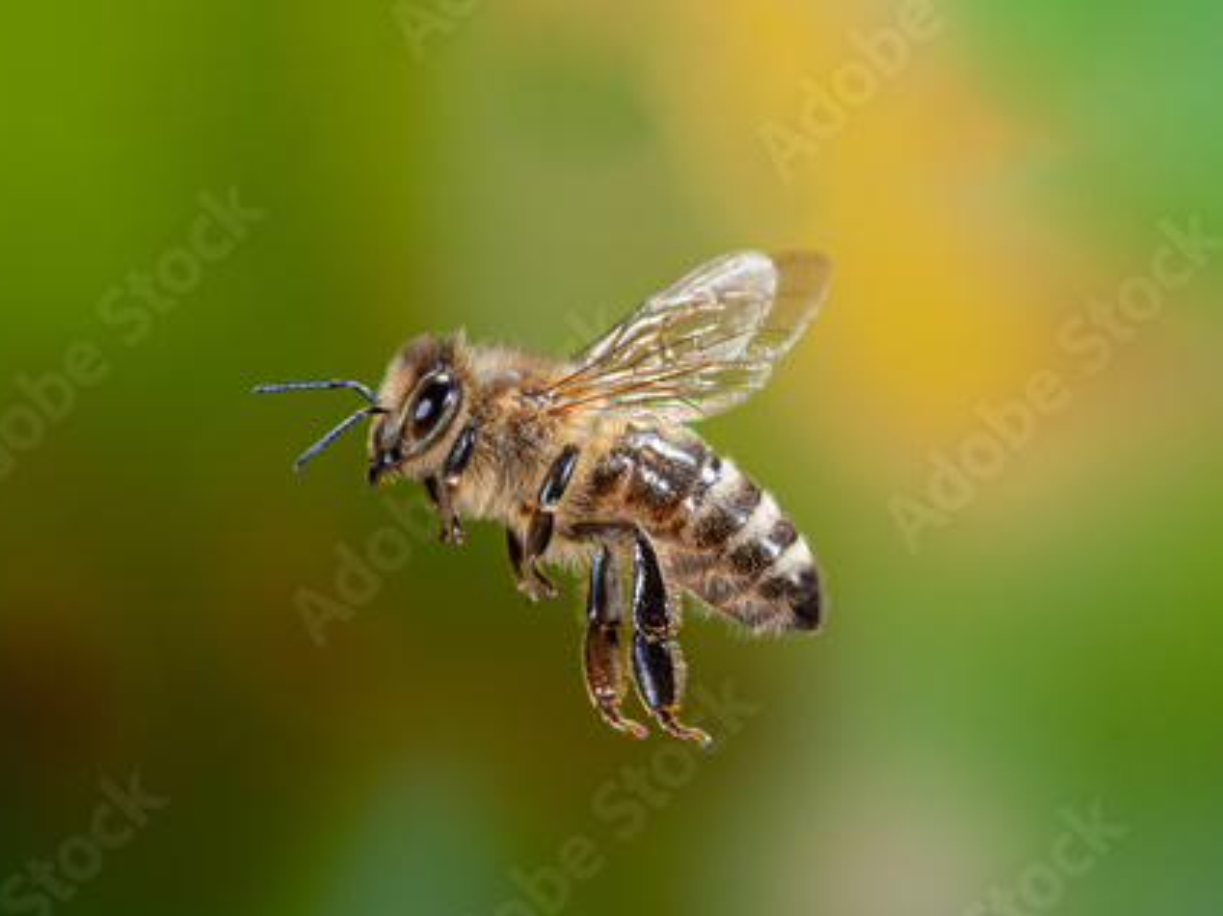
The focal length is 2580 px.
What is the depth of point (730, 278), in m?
0.070
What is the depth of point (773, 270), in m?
0.070
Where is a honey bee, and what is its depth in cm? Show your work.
Position in the image: (614, 466)
Edge pixels: (261, 385), (810, 553)
Apparent size = √((810 - 261)² + (553 - 385)²) = 574 px
Actual size ≈ 1.5 cm
Depth = focal length · actual size / apparent size = 2580 · 1.5 / 574 = 6.7 cm
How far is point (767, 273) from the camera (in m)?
0.070
